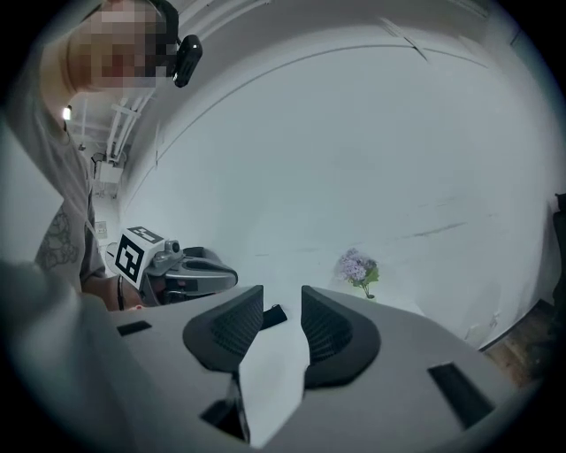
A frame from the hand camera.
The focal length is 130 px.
Operator: In this image, which is closer: point <260, 100> or point <344, 275>?
Robot: point <344, 275>
Operator: Point <190, 120> — depth in inches?
Robot: about 32.2 inches
Operator: I need the actual distance from point <301, 111> to point <260, 100>, not the on-screen one. I need it in inches.
Robot: about 10.8 inches
Operator: At what distance from the camera does point <364, 125> appear in inches?
Robot: about 16.7 inches
